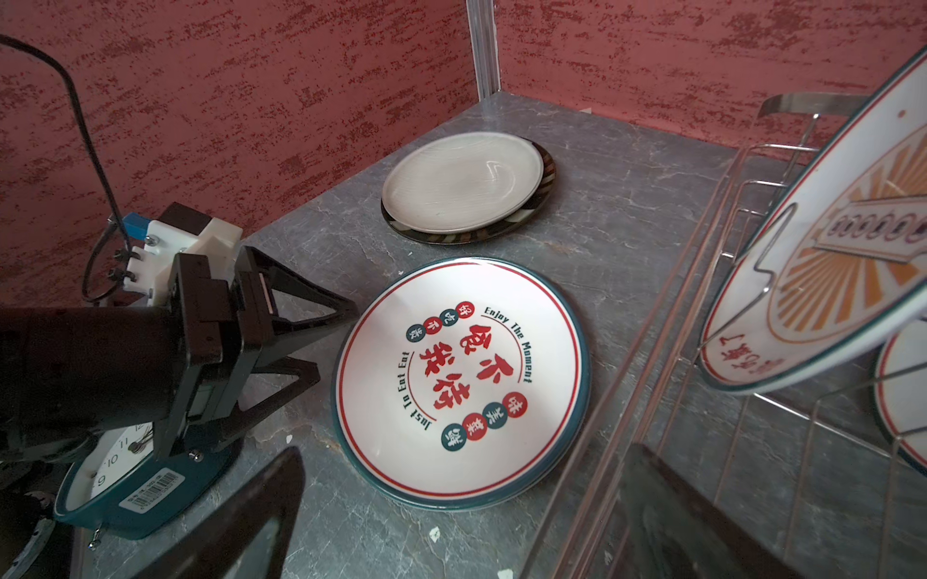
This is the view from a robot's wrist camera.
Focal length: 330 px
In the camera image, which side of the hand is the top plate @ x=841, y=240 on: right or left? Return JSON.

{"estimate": "right"}

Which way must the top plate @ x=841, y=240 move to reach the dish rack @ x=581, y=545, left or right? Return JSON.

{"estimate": "left"}

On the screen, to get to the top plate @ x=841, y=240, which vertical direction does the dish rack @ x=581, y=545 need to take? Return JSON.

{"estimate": "up"}

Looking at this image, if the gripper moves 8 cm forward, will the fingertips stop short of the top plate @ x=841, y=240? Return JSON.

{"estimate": true}

